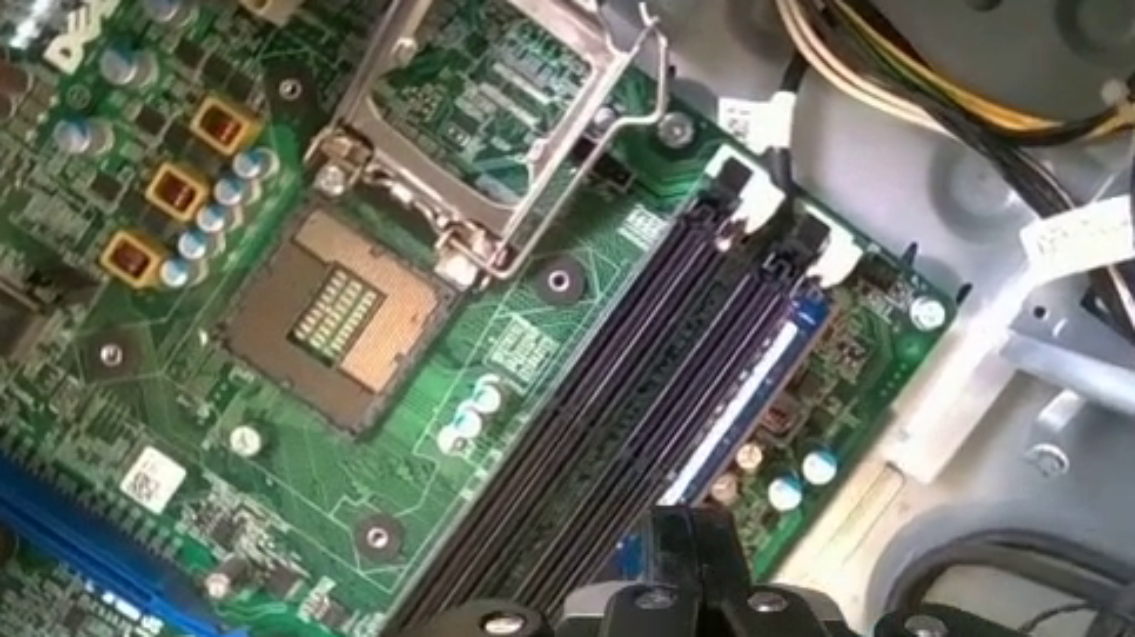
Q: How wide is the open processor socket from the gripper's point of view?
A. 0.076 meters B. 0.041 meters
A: B
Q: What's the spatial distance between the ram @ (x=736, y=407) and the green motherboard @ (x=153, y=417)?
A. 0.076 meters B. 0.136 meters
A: B
